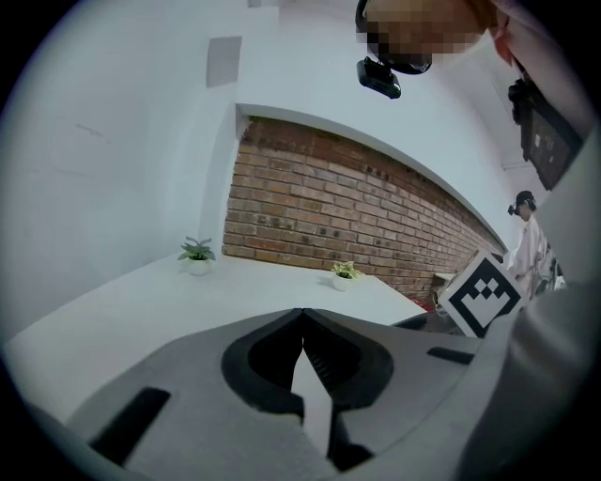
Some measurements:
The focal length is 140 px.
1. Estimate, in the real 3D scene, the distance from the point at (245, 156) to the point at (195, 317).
Around 68.8 cm
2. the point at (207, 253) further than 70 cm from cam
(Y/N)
N
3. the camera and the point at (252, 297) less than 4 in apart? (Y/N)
N
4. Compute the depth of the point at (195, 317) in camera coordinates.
Around 18.0 cm
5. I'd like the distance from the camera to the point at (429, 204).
Around 80.6 cm
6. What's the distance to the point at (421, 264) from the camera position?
Around 86.5 cm
